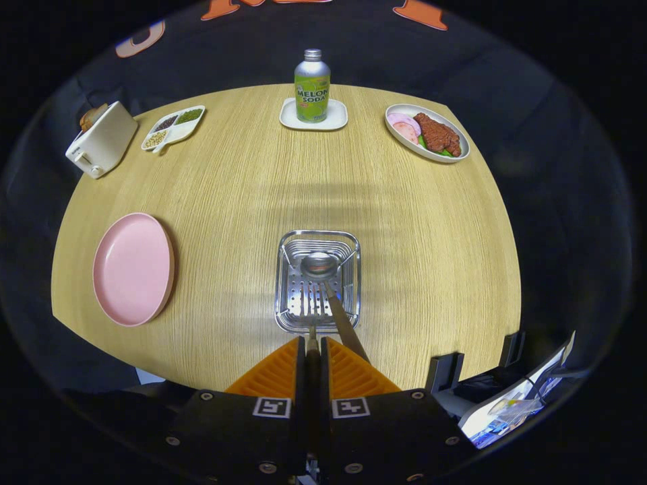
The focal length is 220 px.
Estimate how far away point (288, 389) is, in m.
0.078
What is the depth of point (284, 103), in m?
0.372
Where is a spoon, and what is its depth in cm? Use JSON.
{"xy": [320, 263], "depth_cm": 26.9}
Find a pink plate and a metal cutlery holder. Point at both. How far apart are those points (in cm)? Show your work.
Pink plate: at (133, 268), depth ≈ 27.3 cm
Metal cutlery holder: at (286, 269), depth ≈ 26.7 cm
Gap across the image ≈ 26.5 cm
Depth gap = 27.3 − 26.7 = 0.6 cm
Total distance = √(gap across the image² + depth gap²) = √(26.5² + 0.6²) = 26.5 cm
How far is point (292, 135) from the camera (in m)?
0.353
